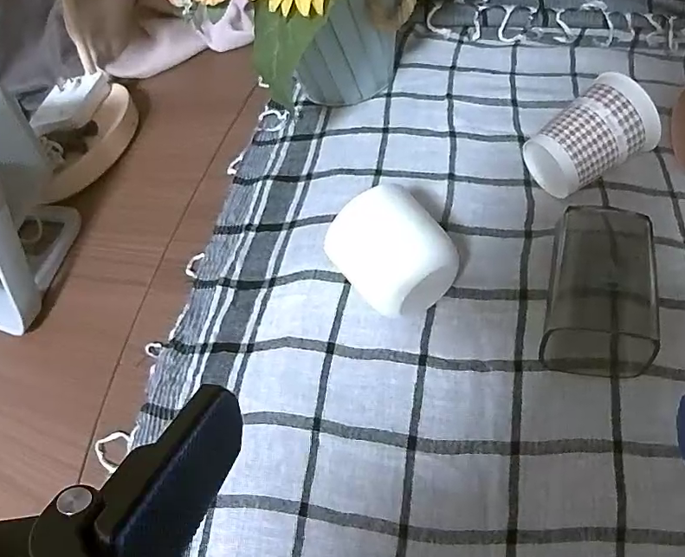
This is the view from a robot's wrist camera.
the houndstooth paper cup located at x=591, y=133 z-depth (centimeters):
33.5
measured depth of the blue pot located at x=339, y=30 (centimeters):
41.6
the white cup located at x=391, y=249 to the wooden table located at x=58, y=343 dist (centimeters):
30.7
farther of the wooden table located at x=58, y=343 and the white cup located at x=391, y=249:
wooden table
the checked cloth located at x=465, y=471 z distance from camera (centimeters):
28.1
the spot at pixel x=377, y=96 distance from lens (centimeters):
49.5
